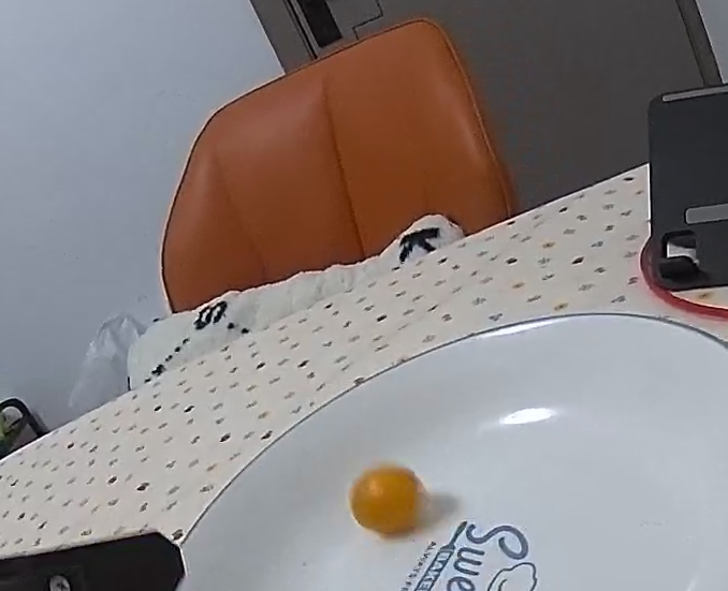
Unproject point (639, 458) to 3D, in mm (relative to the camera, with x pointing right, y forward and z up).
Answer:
(88, 243, -51)

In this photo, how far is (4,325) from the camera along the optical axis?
1.93m

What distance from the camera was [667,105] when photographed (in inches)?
15.46

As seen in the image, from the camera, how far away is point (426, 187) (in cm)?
80.0

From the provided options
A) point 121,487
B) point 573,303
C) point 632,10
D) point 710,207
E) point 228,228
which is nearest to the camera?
point 710,207

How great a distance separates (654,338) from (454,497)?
0.09 metres

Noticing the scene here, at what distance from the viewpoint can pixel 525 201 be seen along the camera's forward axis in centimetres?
177.9

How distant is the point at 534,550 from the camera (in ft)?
0.78

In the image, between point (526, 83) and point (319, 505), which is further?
point (526, 83)

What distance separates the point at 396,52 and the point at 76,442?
0.50 metres

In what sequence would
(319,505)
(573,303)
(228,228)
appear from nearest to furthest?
(319,505)
(573,303)
(228,228)

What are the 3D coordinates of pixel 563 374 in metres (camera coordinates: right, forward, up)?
(0.072, 0.284, -0.028)

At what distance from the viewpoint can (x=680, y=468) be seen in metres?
0.23

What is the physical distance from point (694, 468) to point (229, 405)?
1.065 ft

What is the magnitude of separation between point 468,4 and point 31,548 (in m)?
1.49

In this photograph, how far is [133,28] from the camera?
168.6 cm

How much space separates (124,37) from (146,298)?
62.5 centimetres

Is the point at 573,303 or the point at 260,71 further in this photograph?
the point at 260,71

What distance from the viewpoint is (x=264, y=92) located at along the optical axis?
0.96 metres

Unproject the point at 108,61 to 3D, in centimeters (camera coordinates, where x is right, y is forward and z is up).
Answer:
(-58.1, 171.0, 54.2)

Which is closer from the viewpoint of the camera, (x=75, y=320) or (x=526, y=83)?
(x=526, y=83)

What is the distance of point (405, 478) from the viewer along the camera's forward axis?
0.904 ft

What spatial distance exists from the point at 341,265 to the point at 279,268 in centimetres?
7.9
